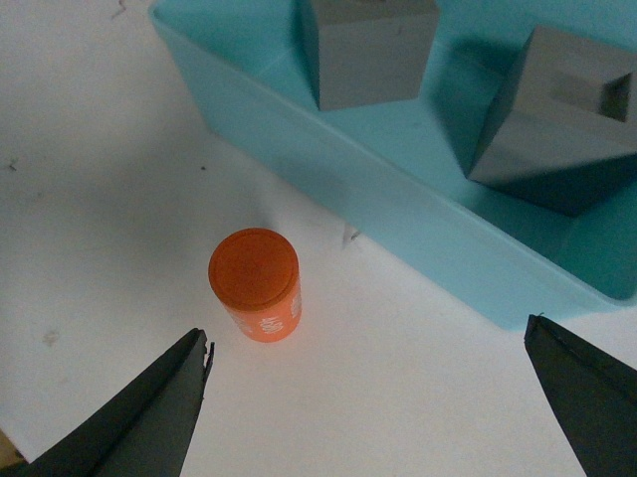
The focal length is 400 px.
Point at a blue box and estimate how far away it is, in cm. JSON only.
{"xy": [383, 164], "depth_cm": 20.4}
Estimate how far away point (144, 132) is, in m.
0.34
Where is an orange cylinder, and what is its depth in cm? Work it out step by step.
Pixel: (253, 268)
Endpoints: (226, 308), (297, 258)
Size in the image = √((297 − 226)² + (308 − 258)²) = 87 px
Real size ≈ 4.3 cm
Distance = focal length × real size ÷ size in the image = 400 × 4.3 ÷ 87 = 19.8 cm
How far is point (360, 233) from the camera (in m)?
0.30
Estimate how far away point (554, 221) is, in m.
0.30
